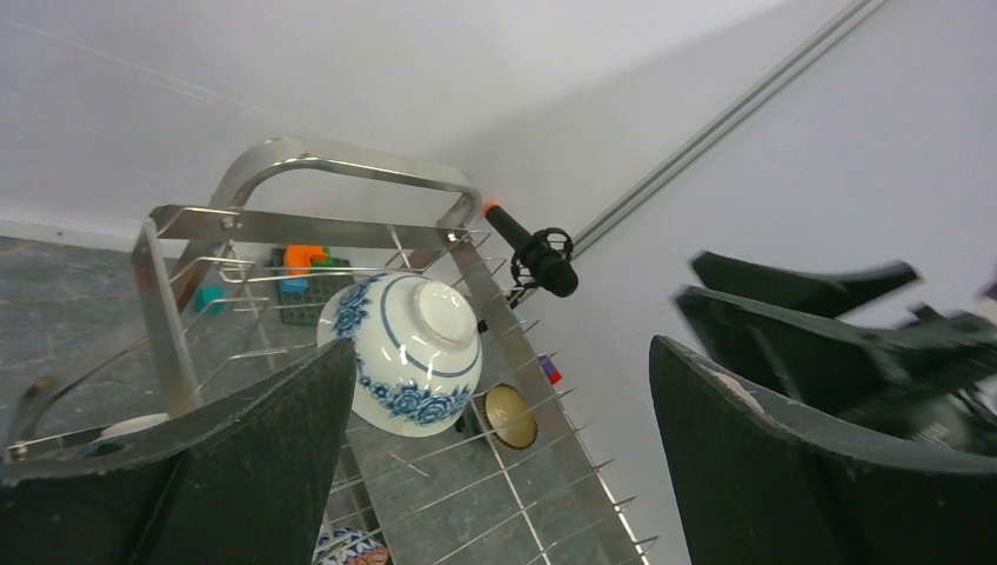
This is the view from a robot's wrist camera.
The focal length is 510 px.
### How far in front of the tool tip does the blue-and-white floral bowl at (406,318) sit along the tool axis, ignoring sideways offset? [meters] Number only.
0.097

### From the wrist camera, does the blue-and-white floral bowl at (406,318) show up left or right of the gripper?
left

